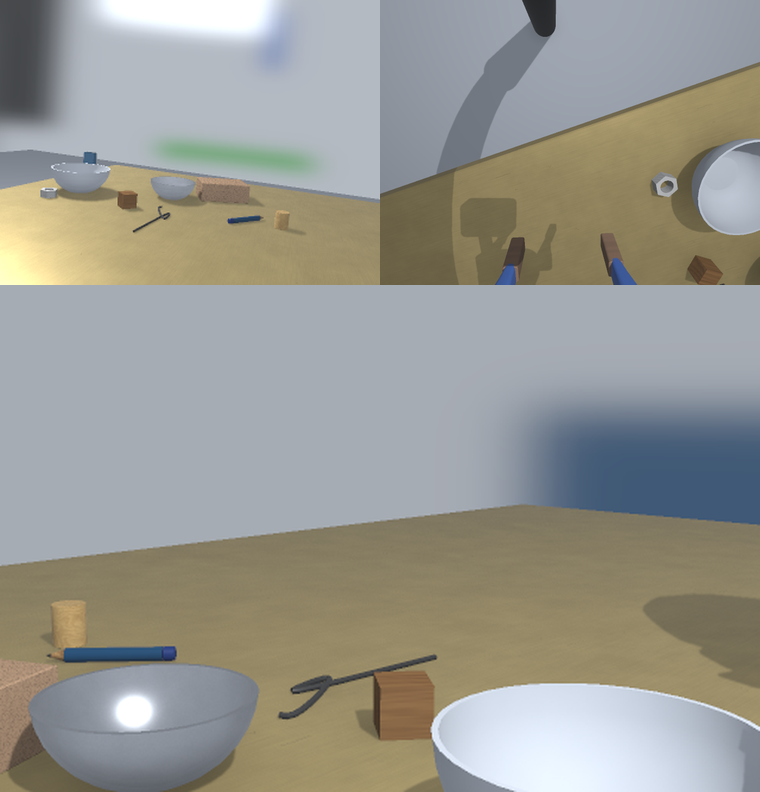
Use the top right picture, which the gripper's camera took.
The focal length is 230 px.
(1) distance from camera to the surface at (x=576, y=60)? Reply in plain English.
Solution: 94.9 centimeters or so.
(2) How much distance separates the camera from the surface at (x=585, y=284)? Reply in plain English.
Solution: That's 41.0 centimeters.
(3) The bowl seen at (x=730, y=187) and the surface at (x=457, y=96): which one is nearer to the camera? Reply in plain English.
Solution: The nearer one is the bowl seen at (x=730, y=187).
(4) Determine whether the surface at (x=521, y=27) or the surface at (x=468, y=192) is closer to the camera. Reply in plain English.
Solution: Looks like the surface at (x=468, y=192).
(5) What is the depth value of the block seen at (x=704, y=271)? Reply in plain English.
Solution: Roughly 38.1 centimeters from the viewpoint.
(6) How far from the bowl seen at (x=730, y=187) is the surface at (x=479, y=139)? Reply in plain English.
Solution: Roughly 93.3 centimeters in a straight line.
